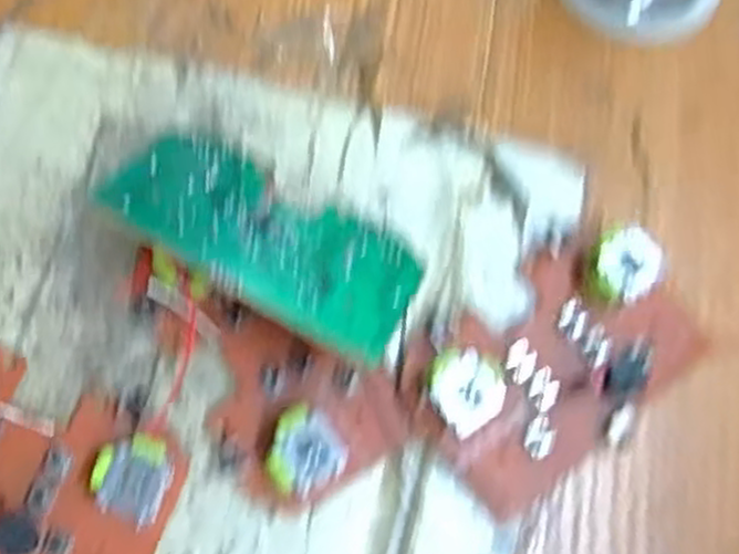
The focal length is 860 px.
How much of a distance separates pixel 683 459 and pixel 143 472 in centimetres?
15.8

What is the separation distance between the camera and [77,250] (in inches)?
10.14

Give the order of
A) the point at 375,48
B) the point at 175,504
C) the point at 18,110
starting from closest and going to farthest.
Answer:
the point at 175,504, the point at 18,110, the point at 375,48

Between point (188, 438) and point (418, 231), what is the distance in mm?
96

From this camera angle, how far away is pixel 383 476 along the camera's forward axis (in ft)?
0.834

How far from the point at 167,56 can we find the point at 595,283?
0.157m

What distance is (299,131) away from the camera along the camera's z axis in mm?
280

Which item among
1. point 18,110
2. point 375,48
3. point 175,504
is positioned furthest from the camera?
point 375,48

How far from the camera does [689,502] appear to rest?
271 mm

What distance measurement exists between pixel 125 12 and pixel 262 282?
0.121 m

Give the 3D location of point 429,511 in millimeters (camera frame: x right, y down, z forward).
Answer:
(15, 66, 254)

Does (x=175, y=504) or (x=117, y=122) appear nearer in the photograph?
(x=175, y=504)

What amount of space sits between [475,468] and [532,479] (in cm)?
1.7

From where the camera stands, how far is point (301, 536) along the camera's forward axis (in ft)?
0.807

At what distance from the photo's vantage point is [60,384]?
246mm

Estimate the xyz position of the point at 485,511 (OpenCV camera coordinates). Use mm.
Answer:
(31, 66, 257)

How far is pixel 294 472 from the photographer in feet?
0.780

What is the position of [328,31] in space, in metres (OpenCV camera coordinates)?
(-0.015, -0.086, 0.294)

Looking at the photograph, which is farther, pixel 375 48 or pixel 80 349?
pixel 375 48

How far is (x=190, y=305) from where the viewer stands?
24.6 cm

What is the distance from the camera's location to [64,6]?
0.282 meters

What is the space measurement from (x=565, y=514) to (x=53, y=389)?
0.499 ft

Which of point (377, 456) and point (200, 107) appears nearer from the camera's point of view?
point (377, 456)
